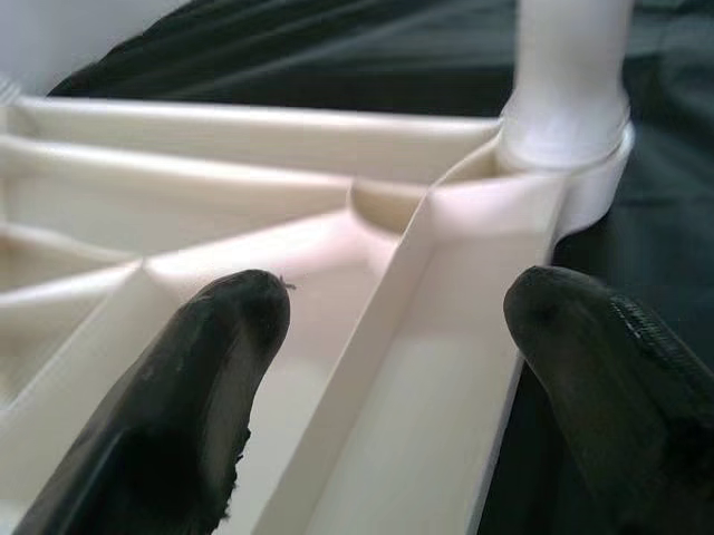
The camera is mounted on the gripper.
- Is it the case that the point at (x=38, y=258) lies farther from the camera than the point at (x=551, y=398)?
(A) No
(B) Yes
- B
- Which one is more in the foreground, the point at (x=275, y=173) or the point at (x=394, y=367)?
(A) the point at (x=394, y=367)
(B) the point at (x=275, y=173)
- A
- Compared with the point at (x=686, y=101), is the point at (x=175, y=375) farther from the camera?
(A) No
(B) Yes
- A
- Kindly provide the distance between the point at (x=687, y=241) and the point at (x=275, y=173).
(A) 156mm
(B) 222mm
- B
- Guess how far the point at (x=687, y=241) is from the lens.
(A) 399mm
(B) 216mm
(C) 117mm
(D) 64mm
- B
